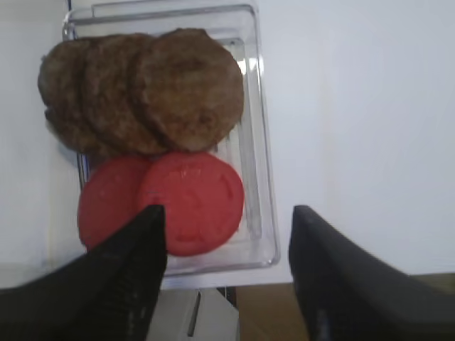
| pixel of the tomato slices | <190, 200> |
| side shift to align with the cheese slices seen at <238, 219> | no cheese slices in view |
